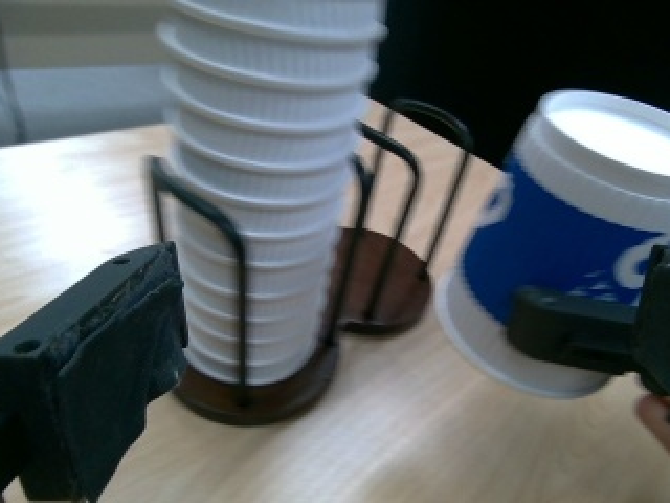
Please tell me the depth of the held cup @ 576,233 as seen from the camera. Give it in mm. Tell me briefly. About 139 millimeters from the camera.
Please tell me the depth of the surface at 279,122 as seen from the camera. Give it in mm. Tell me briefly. About 158 millimeters from the camera.
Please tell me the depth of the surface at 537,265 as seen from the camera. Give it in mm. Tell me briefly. About 149 millimeters from the camera.
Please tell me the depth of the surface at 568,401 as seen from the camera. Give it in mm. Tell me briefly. About 288 millimeters from the camera.
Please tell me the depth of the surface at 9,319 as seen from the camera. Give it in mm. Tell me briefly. About 270 millimeters from the camera.
